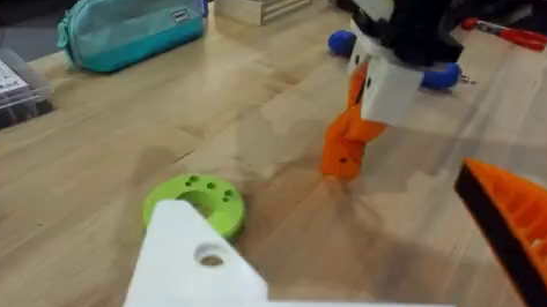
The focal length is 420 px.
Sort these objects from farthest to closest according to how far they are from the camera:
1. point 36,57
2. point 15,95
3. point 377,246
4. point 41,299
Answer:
point 36,57 > point 15,95 > point 377,246 > point 41,299

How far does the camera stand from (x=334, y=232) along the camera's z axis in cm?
38.8

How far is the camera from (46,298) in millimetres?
309

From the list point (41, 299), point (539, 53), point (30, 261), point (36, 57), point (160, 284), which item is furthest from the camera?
point (36, 57)

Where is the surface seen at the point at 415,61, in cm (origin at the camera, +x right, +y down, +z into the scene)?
(10.9, -7.1, 32.6)

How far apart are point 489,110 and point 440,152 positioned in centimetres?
15.4

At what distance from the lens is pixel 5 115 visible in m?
0.462

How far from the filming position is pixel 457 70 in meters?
0.615

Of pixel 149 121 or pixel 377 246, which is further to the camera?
pixel 149 121

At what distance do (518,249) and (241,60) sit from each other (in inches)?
22.29

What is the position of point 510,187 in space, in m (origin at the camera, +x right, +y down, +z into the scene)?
(0.078, 0.011, 0.141)

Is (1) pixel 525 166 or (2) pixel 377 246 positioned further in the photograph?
(1) pixel 525 166

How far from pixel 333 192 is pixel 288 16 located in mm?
499

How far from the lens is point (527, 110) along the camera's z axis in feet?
1.986

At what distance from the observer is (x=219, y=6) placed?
2.626 feet

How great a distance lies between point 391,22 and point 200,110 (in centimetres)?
28.2

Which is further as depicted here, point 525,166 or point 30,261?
point 525,166

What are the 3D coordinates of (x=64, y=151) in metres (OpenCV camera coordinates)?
(-0.223, -0.002, 0.444)

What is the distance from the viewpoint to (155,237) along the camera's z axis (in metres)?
0.117

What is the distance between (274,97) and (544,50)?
1.836 ft

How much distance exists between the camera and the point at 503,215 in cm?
13.9

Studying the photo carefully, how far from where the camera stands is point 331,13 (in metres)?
0.862

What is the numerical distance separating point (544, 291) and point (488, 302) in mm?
262
